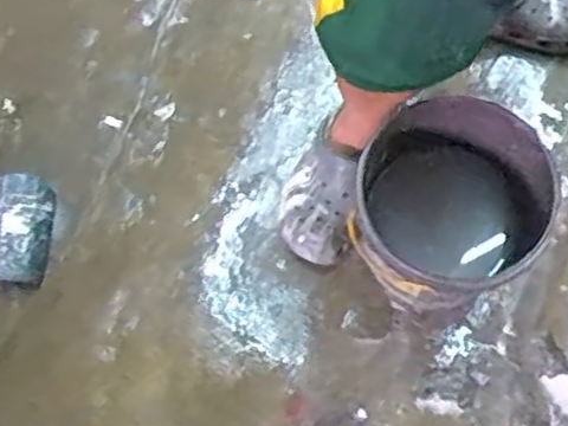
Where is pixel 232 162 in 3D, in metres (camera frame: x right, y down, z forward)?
(-0.078, -0.076, 1.181)

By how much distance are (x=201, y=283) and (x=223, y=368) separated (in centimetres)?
13.2

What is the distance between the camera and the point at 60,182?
1.15 m

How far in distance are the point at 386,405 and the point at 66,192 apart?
1.814 ft

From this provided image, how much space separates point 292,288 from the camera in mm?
1105

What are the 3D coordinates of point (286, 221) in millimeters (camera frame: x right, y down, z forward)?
(4, 12, 1069)

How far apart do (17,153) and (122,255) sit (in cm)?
22.4

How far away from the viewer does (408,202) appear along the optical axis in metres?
0.99

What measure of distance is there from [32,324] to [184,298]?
20.8cm

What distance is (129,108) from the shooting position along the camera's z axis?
119.9 centimetres

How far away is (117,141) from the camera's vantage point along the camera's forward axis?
1.18 meters

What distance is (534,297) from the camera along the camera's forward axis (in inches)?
42.42

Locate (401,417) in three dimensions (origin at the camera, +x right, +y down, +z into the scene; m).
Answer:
(0.157, 0.272, 1.037)

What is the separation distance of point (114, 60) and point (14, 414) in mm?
551

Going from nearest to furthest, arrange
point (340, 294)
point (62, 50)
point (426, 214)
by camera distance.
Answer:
point (426, 214)
point (340, 294)
point (62, 50)

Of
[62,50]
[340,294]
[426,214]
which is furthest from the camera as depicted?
[62,50]

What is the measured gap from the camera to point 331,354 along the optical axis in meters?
1.06

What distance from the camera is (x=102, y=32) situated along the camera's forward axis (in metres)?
1.25

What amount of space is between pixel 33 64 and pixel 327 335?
617mm

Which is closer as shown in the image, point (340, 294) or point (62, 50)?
point (340, 294)

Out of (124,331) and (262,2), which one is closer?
(124,331)

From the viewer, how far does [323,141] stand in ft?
3.58

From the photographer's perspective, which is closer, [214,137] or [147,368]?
[147,368]
